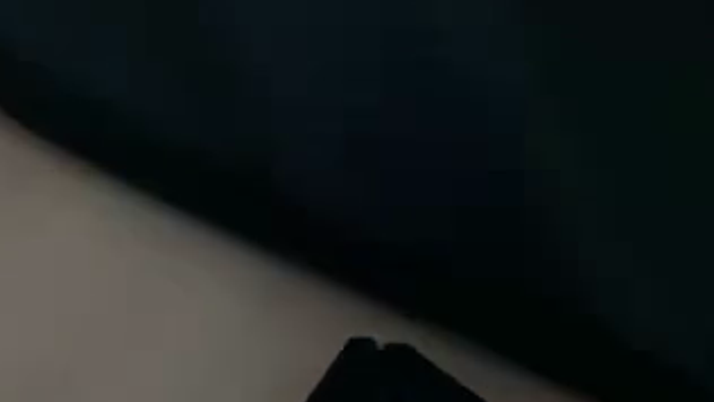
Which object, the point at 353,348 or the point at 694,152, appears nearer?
the point at 353,348

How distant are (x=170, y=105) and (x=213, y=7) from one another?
20mm

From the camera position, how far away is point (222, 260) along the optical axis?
0.396 feet

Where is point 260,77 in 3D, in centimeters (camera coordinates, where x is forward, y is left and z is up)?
(13.4, 1.8, 2.2)

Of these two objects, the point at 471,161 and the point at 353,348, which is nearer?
the point at 353,348

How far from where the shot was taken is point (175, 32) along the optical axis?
0.133 meters

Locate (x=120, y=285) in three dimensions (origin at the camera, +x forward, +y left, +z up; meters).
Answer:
(0.119, 0.039, -0.014)

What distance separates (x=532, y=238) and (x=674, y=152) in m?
0.032

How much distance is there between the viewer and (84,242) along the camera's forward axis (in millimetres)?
119

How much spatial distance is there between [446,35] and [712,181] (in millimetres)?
57

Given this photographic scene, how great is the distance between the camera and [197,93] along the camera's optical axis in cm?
13.1

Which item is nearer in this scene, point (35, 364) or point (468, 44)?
point (35, 364)

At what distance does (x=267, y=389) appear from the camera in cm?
11.8

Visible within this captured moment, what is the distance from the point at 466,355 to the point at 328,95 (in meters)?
0.054

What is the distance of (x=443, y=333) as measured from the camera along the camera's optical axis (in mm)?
136

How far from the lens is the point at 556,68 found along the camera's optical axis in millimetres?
138

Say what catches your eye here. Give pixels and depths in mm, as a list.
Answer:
- slide (534, 71): 137 mm

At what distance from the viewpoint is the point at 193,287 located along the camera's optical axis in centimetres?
12.0
